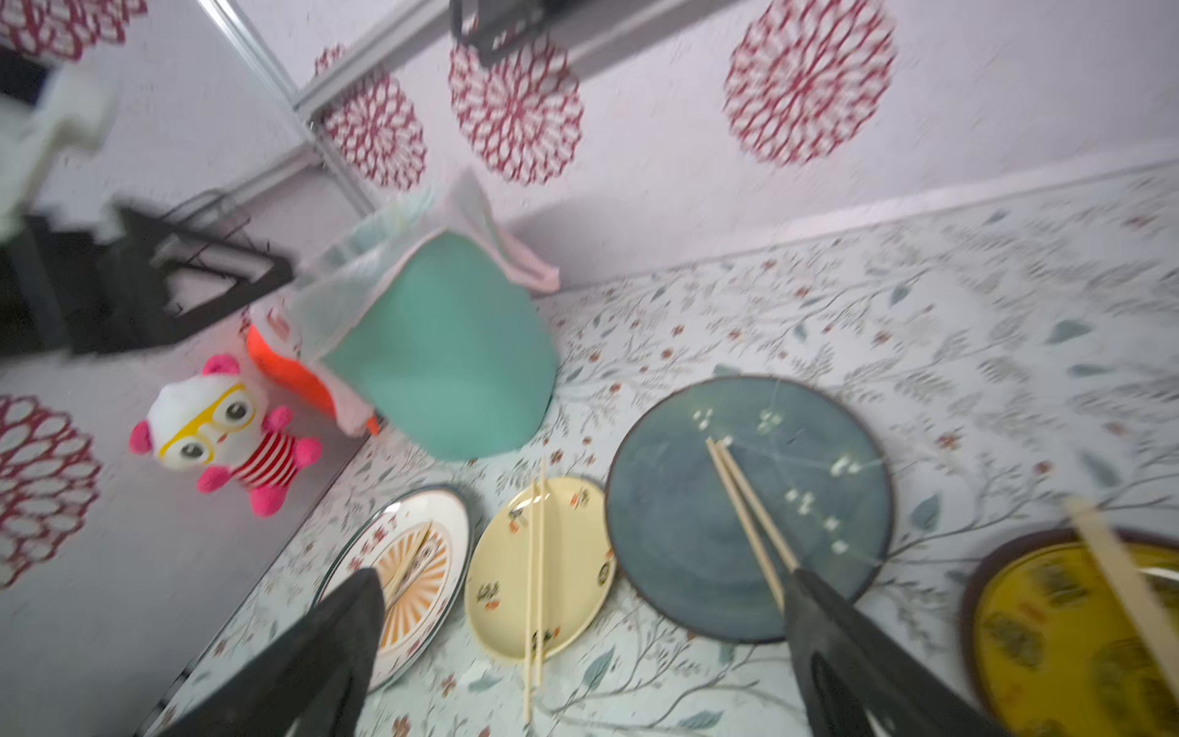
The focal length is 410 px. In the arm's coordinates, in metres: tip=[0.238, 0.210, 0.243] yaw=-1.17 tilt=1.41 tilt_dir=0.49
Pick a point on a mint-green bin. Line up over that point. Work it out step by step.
Mint-green bin: at (446, 357)
Spot straight below the gripper: below the image
Error right in the image: about -0.192 m
Error up in the image: about 0.281 m
Image right, in the arm's axes = (cos(yaw), sin(yaw)) = (cos(-1.17), sin(-1.17)) = (0.390, -0.921)
Image up, in the arm's axes = (-sin(yaw), cos(yaw)) = (0.921, 0.390)
Move = error right * image right + error up * image up = -0.192 * (0.390, -0.921) + 0.281 * (0.921, 0.390) = (0.184, 0.286) m
Target = tip + move = (0.238, 0.210) + (0.184, 0.286) = (0.422, 0.496) m
Distance to move = sqrt(0.184^2 + 0.286^2) = 0.340 m
Already lined up (within 0.02 m)? 0.340 >= 0.02, so no
